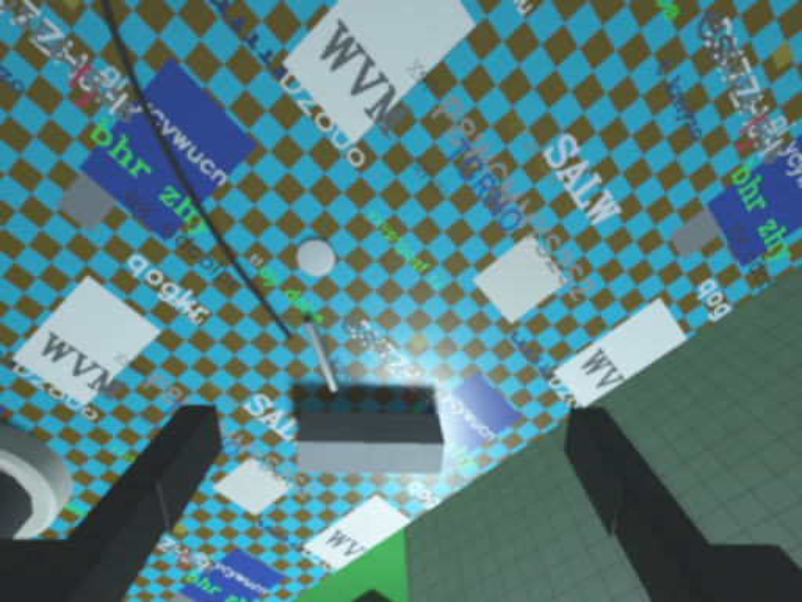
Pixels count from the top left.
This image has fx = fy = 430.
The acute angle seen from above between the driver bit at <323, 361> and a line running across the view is 76 deg.
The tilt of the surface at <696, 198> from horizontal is 0 deg.
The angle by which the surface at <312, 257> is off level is 0 deg.
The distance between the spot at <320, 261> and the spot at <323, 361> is 2.5 inches.
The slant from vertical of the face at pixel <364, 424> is 0 deg.
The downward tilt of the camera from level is 66 deg.
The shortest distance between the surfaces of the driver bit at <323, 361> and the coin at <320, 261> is 1.1 inches.
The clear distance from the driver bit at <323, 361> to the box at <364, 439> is 0.8 inches.
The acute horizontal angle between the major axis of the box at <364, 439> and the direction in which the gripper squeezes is 4 deg.
